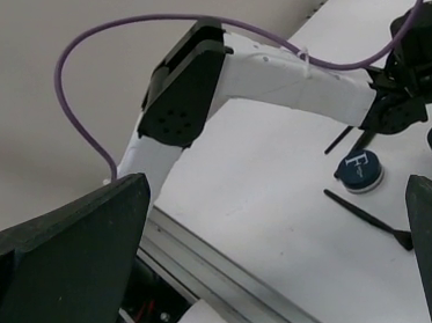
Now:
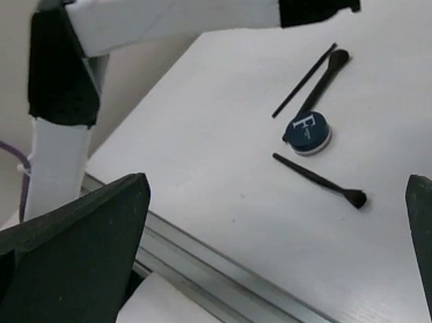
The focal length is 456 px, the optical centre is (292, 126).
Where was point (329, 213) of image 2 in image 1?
[378, 253]
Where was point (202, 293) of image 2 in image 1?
out of view
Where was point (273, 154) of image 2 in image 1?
[324, 190]
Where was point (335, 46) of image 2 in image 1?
hidden
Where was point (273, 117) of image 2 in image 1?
[326, 153]
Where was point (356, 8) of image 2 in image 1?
moved
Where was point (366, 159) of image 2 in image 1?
hidden
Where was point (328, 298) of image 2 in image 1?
out of view
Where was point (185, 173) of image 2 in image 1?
[237, 203]
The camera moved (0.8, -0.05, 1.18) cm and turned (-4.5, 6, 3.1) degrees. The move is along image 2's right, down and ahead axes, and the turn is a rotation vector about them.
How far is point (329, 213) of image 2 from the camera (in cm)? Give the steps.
In image 1: (378, 253)
Lens distortion: small
Without the rotation = (378, 253) rotated by (4.5, -6, -3.1) degrees = (334, 210)
Parallax in x = 334 − 329 = 5 px, too small to triangulate
Depth by eye ≈ 57.5 cm
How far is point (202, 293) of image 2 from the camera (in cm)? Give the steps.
In image 1: out of view, so can't triangulate
Depth by eye ≈ 58.2 cm
